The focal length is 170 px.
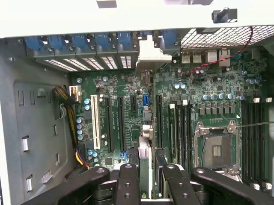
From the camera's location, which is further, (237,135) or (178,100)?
(237,135)

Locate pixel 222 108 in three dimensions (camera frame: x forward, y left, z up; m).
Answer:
(0.272, -0.139, -0.007)

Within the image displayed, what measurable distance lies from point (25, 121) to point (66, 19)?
10.2 centimetres

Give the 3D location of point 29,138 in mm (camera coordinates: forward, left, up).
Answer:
(161, 104, -33)

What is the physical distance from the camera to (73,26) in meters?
0.120

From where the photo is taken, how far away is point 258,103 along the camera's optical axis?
0.275 metres

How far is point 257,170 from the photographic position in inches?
11.18

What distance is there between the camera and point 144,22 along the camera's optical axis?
4.79 inches

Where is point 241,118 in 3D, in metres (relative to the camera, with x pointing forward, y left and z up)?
(0.281, -0.177, -0.023)

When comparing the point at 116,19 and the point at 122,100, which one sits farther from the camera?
the point at 122,100

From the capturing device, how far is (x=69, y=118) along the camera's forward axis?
0.257 meters

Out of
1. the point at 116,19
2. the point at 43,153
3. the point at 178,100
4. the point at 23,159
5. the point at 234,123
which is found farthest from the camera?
the point at 234,123

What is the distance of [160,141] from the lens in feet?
0.906

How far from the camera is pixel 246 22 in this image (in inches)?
4.92

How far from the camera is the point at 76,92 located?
24.7 centimetres

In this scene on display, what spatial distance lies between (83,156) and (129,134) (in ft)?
0.262

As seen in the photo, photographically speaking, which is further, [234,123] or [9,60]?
[234,123]

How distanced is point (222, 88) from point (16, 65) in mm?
280

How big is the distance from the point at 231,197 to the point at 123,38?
138mm

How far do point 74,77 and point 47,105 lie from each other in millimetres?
84

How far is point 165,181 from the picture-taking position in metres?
0.093

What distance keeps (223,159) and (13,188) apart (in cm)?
28.7

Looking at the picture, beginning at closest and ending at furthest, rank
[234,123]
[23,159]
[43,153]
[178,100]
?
[23,159] < [43,153] < [178,100] < [234,123]
